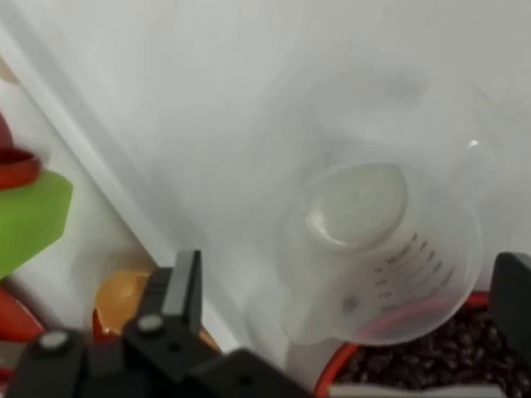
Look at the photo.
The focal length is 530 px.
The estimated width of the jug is eleven centimetres.
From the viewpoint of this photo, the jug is twenty-nine centimetres away.
